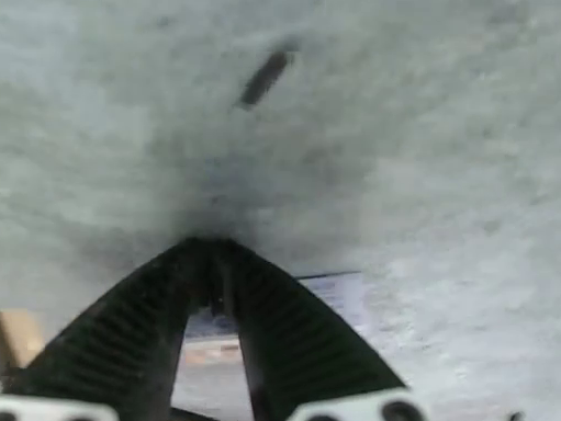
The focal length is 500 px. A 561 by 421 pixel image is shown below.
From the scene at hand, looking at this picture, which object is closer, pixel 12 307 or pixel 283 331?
pixel 283 331

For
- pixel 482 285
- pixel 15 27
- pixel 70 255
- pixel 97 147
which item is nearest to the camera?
pixel 15 27

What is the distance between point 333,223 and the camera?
0.12 meters

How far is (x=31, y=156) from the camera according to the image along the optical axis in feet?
0.31

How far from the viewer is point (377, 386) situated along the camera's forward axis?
89mm

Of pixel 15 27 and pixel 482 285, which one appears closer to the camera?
pixel 15 27

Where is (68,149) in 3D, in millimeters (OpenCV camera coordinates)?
(-41, -12, 93)

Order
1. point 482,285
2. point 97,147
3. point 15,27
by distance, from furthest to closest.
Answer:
point 482,285 → point 97,147 → point 15,27

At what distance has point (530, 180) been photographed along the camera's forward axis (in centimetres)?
11.2

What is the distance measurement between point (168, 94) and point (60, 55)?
1.8 centimetres

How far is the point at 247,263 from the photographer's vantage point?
119 millimetres

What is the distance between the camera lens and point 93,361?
3.51 inches

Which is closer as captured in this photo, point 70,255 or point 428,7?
point 428,7

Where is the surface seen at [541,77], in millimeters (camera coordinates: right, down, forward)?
(45, -23, 88)

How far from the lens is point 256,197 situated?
0.360ft

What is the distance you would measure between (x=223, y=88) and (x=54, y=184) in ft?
0.14

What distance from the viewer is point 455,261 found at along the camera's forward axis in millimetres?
138

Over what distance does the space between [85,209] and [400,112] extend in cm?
6.9

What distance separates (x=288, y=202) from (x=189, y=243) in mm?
27

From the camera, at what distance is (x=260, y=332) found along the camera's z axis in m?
0.10

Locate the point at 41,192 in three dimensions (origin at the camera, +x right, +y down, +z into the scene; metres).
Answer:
(-0.050, -0.004, 0.102)

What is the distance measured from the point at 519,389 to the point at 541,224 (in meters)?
0.14

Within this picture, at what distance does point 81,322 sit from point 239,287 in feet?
0.12
